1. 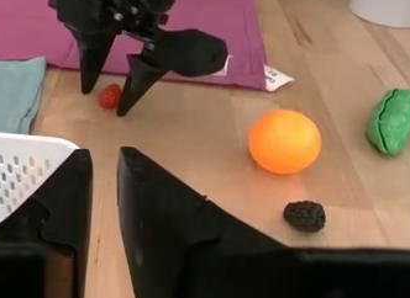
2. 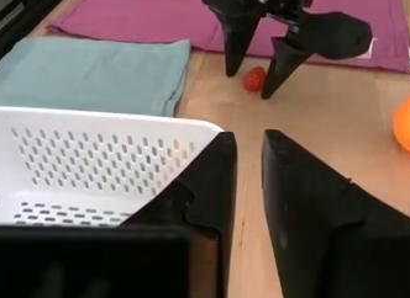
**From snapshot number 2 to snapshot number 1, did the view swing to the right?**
yes

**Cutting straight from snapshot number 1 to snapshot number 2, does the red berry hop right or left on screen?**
right

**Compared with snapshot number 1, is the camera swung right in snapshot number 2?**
no

